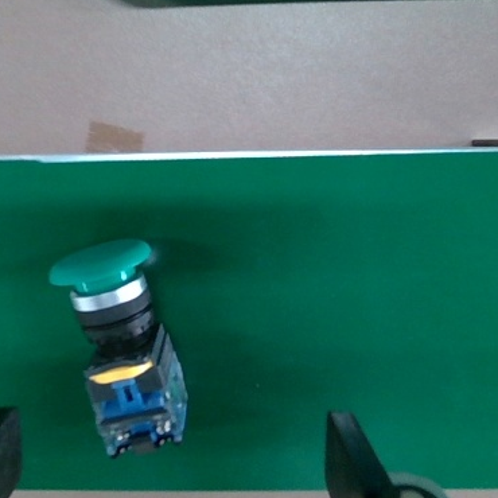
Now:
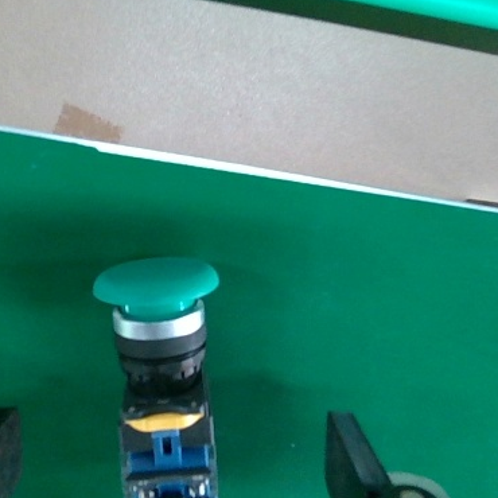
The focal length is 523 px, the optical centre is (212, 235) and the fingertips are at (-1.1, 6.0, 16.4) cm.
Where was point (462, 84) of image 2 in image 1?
[449, 32]
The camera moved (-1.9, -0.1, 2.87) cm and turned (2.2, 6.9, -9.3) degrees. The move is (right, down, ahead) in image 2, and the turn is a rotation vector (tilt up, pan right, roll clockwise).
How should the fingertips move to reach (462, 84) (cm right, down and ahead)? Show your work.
Match in image 1: (449, 32)
Lens distortion: small
Corrected for the turn = (449, 32) rotated by (-2.2, -6.9, 9.3) degrees = (400, 97)
Parallax in x = 400 - 462 = -62 px
Pixels from centre = 400 - 212 = 188 px
Depth = (focal length × move right - pixels from centre × move ahead) / parallax = (523 × (-1.9) - 188 × 2.87) / (-62) = (-993.7 - 539.56) / (-62) = -1533.26 / (-62) = 24.7 cm
Right of the camera = (x - centre x) × depth / focal length = (462 - 212) × 24.7 / 523 = 11.8 cm
Down from the camera = (y - centre y) × depth / focal length = (84 - 235) × 24.7 / 523 = -7.1 cm
Offset = (right, down, depth) - fingertips = (11.8, -7.1, 24.7) - (-1.1, 6.0, 16.4) = (12.9, -13.1, 8.3) cm
If I closed now, would that point be between the fingertips? no
